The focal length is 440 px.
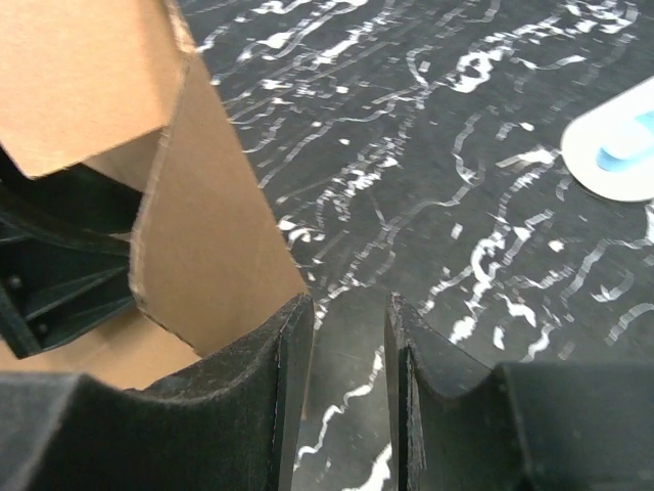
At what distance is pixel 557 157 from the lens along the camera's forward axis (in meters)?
0.278

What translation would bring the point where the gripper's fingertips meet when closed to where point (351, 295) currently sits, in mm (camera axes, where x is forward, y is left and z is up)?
(113, -8, -10)

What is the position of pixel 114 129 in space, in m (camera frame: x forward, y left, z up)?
(0.142, 0.065, 0.036)

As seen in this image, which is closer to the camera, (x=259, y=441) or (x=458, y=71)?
(x=259, y=441)

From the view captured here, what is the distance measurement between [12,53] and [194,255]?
71mm

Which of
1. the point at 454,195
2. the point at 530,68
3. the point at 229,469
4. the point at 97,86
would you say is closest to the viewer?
the point at 229,469

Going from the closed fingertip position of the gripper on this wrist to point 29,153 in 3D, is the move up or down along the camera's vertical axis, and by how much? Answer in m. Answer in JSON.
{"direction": "up", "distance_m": 0.046}

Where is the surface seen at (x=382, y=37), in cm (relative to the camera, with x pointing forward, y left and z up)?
(35.0, -4.5, 16.5)

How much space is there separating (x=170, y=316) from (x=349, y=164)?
0.684 ft

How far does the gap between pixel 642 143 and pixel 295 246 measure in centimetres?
22.2

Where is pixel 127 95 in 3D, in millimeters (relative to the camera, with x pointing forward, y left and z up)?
(139, 60, 45)

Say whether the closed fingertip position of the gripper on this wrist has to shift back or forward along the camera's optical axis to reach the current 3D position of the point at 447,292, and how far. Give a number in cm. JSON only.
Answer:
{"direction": "forward", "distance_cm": 10.3}

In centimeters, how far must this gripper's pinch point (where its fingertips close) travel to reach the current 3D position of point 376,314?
10.9

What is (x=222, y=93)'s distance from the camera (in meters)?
0.351

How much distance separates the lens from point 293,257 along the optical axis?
28.1cm

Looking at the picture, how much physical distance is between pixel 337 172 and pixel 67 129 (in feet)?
0.604

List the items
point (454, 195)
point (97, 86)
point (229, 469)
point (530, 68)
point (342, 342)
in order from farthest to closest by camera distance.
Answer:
point (530, 68), point (454, 195), point (342, 342), point (97, 86), point (229, 469)

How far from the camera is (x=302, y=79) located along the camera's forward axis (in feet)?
1.128

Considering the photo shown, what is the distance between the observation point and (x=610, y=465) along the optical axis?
2.8cm

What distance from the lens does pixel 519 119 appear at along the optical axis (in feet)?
0.969

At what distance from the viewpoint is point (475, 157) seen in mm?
288

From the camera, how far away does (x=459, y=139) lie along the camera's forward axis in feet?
0.973

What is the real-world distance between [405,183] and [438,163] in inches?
1.08

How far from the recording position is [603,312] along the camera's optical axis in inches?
9.11

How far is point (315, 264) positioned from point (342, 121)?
11.2cm

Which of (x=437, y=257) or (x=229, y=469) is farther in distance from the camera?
(x=437, y=257)

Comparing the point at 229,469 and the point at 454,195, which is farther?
the point at 454,195
